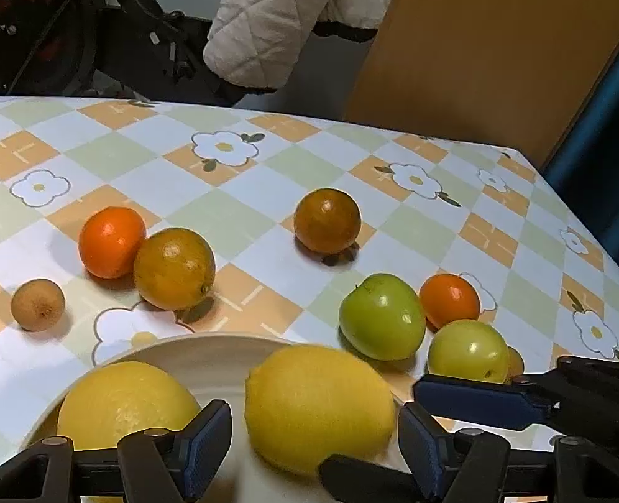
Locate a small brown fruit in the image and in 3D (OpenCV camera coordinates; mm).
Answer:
[36, 305], at (-131, 23, 196)

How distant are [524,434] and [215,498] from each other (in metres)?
0.192

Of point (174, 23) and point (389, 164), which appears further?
point (174, 23)

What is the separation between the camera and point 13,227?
0.822 feet

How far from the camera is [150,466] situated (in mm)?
82

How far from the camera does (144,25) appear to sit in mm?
757

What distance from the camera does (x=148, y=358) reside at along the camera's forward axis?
19.1 centimetres

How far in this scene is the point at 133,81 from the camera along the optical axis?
104.5 centimetres

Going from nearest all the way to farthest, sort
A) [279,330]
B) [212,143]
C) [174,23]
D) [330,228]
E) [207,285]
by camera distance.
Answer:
[207,285], [279,330], [330,228], [212,143], [174,23]

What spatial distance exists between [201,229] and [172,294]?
8.2cm

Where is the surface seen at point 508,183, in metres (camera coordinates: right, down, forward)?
(0.235, -0.086, 0.515)

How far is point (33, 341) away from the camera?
203 mm

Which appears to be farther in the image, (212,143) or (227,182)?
(212,143)

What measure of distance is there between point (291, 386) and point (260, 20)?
69.0 cm

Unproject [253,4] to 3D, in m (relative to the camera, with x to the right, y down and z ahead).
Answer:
(-0.091, -0.407, 0.682)

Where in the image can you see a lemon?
(319, 410)

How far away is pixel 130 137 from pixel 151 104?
0.067 m

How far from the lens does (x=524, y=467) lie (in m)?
0.088

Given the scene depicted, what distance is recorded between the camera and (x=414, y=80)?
0.620 meters

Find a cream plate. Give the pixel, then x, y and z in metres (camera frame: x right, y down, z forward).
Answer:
(205, 356), at (-0.048, 0.048, 0.206)
